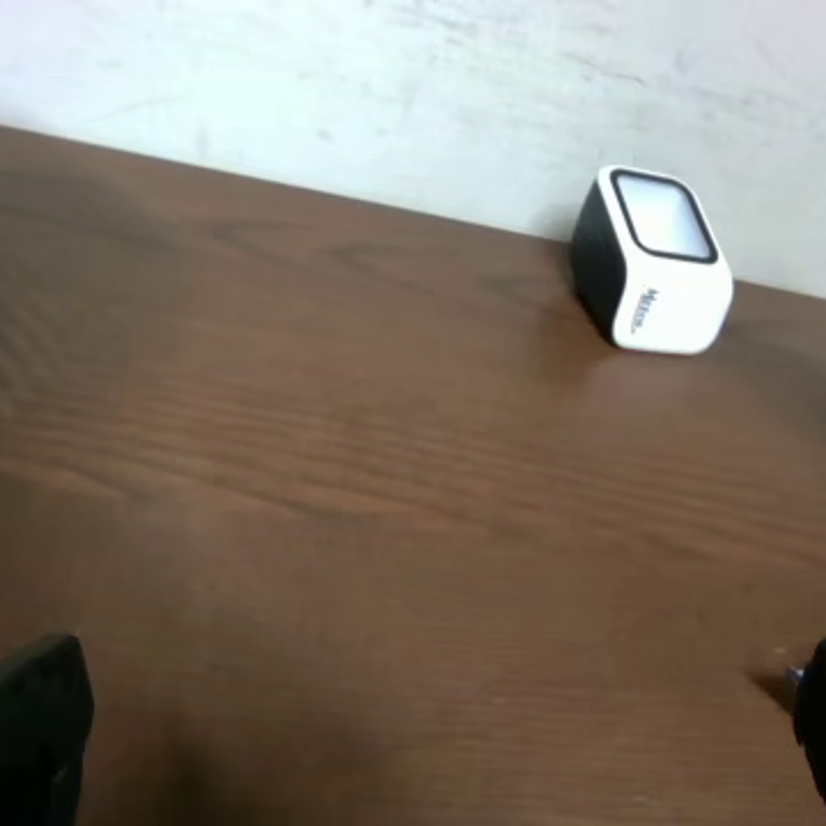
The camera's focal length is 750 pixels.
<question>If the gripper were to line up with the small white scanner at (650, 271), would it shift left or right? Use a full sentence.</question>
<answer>Compared with the jaws, the small white scanner at (650, 271) is off to the right.</answer>
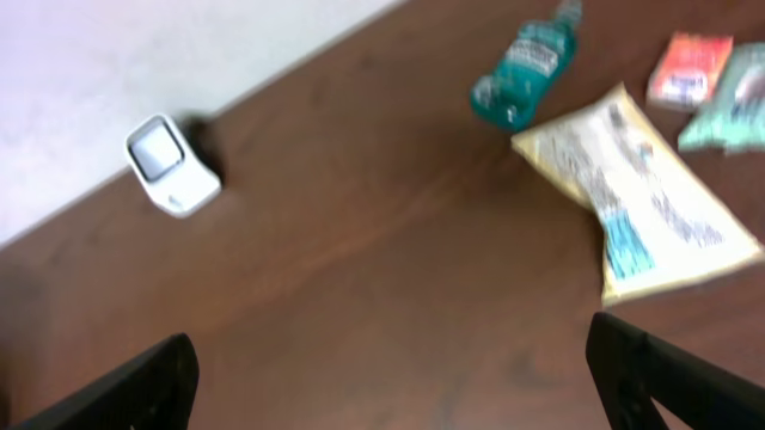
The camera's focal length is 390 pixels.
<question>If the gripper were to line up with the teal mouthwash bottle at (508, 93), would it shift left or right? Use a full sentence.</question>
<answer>Compared with the jaws, the teal mouthwash bottle at (508, 93) is off to the right.</answer>
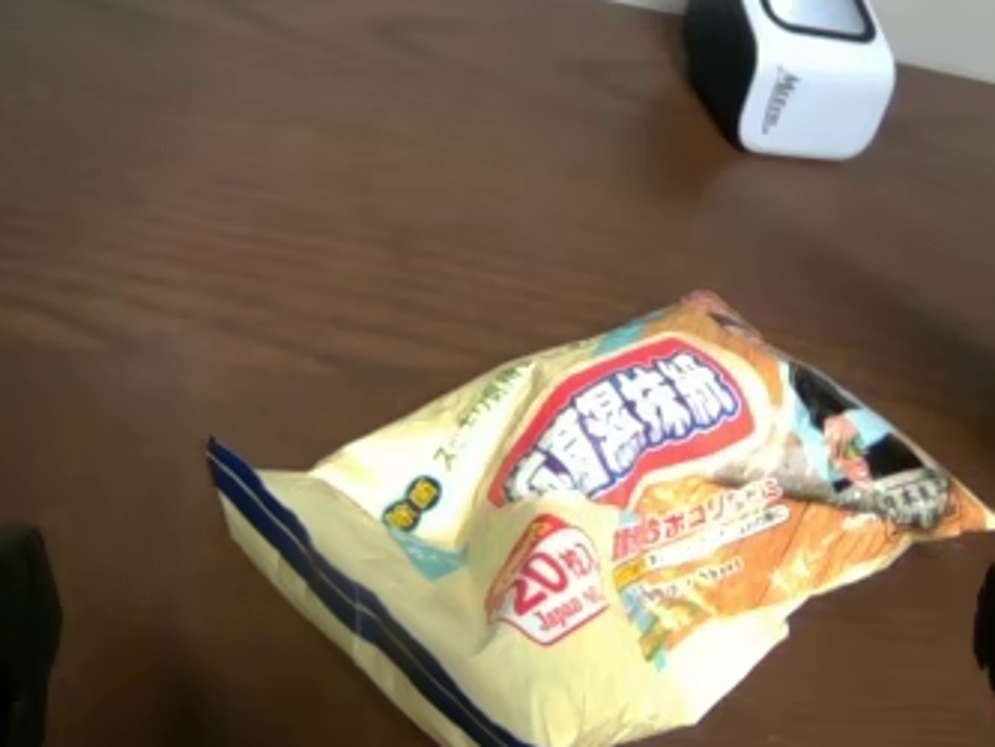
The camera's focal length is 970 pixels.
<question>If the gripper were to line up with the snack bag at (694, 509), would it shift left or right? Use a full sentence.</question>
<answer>Compared with the jaws, the snack bag at (694, 509) is off to the right.</answer>
